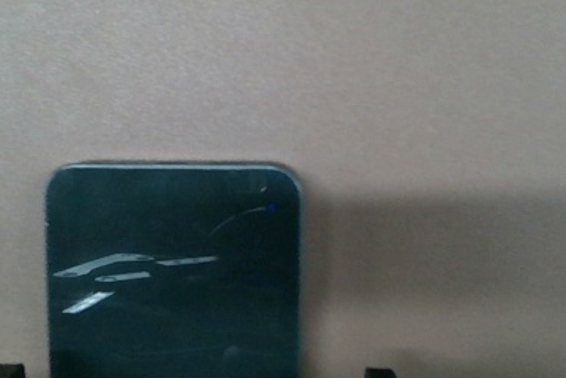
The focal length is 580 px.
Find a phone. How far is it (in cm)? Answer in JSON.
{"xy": [172, 258], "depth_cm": 16.0}
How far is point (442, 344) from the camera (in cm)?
16.8
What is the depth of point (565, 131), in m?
0.162
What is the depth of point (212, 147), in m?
0.171
